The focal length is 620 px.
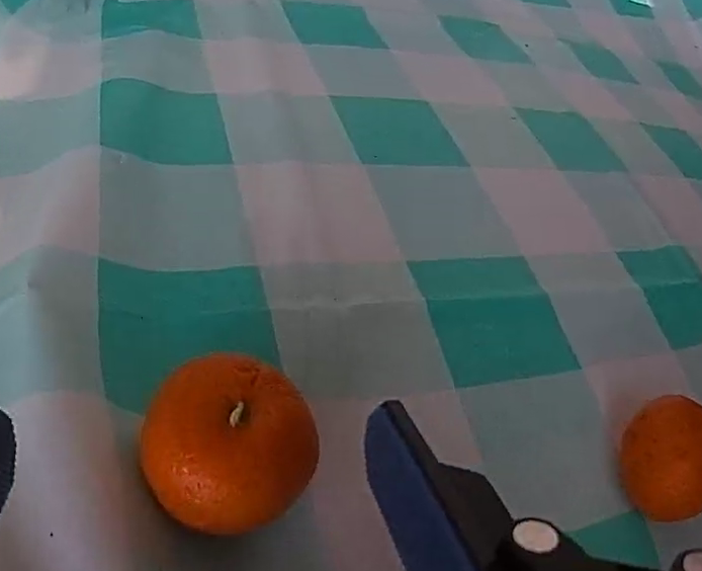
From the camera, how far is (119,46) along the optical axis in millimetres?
288

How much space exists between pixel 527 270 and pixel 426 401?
0.084m

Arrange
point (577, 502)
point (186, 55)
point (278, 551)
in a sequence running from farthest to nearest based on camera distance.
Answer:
point (186, 55)
point (577, 502)
point (278, 551)

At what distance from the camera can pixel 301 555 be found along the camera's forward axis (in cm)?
15.2

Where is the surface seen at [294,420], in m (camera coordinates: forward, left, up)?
(0.142, 0.012, -0.031)

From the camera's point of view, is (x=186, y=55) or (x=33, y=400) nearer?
(x=33, y=400)

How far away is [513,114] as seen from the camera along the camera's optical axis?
1.104 feet

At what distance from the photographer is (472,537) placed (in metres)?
0.081

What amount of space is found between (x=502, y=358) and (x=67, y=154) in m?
0.177

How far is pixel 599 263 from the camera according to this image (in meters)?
0.266

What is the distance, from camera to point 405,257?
235 mm

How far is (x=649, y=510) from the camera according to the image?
173 millimetres

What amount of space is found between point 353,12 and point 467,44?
0.259 ft

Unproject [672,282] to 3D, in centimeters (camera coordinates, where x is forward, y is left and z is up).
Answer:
(27.2, -15.7, -0.1)

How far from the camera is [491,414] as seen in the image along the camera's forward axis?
0.649ft

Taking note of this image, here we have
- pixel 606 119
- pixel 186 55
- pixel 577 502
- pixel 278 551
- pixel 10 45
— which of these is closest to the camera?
pixel 278 551

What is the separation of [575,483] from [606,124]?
254 millimetres

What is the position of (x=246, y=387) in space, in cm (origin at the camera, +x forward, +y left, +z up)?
(14.0, 2.4, -2.3)

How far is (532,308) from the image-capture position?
23.6 centimetres

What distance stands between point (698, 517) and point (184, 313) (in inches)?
7.79

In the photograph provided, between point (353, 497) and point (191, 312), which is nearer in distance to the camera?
point (353, 497)

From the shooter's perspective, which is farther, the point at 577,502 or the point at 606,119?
the point at 606,119

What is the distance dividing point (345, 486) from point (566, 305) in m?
0.124
